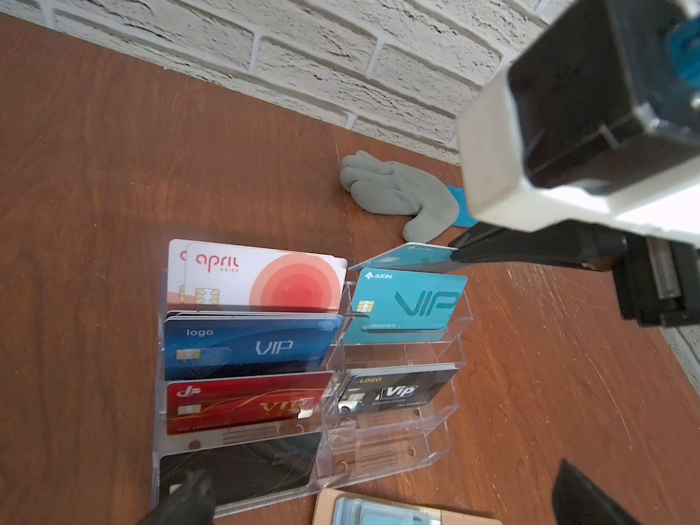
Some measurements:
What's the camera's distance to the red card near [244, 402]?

Roughly 0.200 metres.

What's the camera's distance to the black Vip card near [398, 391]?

Roughly 0.253 metres.

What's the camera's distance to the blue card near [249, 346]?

Roughly 0.194 metres.

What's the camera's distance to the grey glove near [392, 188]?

Roughly 0.433 metres.

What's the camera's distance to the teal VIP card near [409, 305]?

Roughly 0.248 metres.

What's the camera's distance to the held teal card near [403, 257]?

Roughly 0.211 metres.

